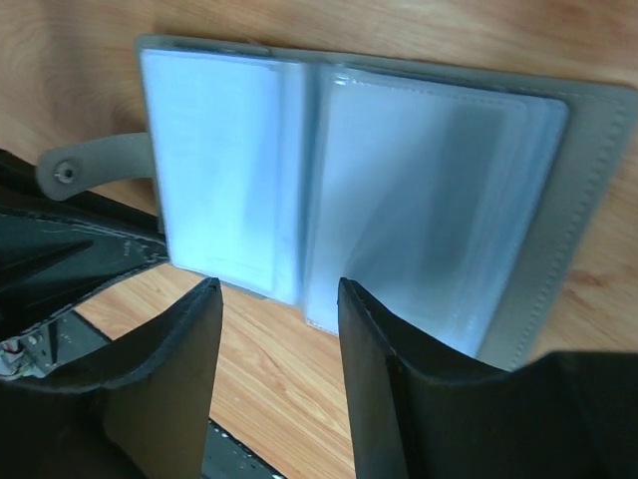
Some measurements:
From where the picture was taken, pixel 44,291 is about 0.167 meters away.
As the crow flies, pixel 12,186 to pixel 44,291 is 0.045 meters.
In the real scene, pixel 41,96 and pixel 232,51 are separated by 0.131 meters, point to point.
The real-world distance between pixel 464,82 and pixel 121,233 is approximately 0.138 meters.
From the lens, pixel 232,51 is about 0.149 meters away.
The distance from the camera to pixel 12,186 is 0.154 meters.
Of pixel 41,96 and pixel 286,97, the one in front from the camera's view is pixel 286,97.
